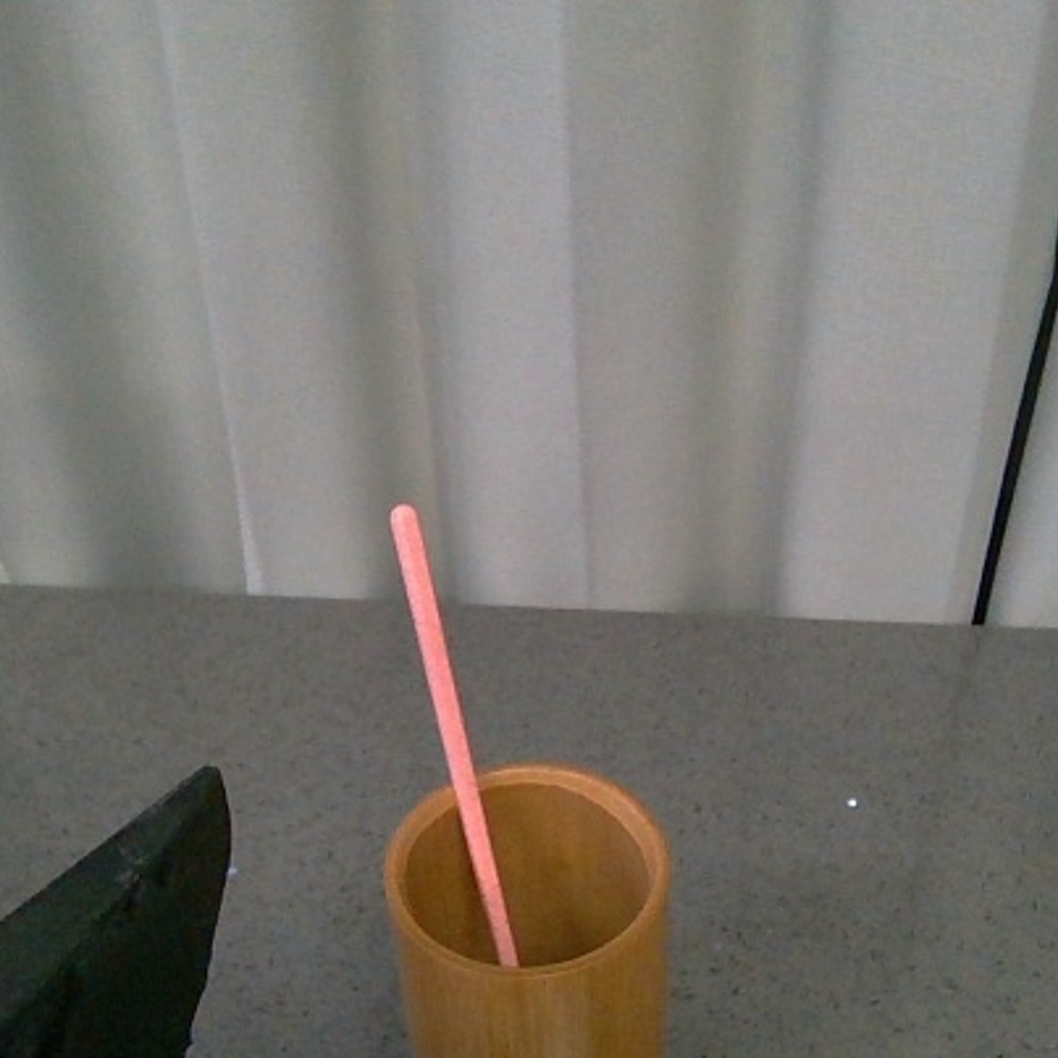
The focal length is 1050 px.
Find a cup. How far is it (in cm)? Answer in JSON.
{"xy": [536, 1056], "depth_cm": 27.0}
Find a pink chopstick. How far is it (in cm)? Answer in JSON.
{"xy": [408, 531], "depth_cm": 30.5}
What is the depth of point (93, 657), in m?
0.602
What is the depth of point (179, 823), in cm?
8.9
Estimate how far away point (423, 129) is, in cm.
52.5
